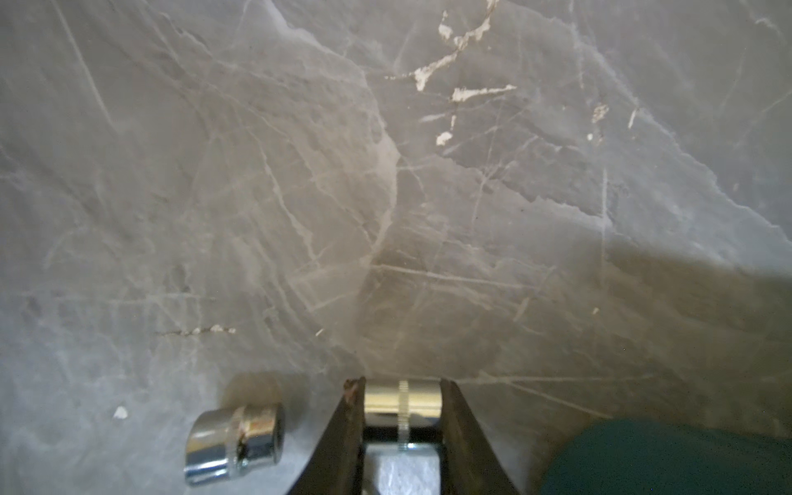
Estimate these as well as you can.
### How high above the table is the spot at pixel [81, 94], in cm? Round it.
0 centimeters.

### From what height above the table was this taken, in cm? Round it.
11 centimeters.

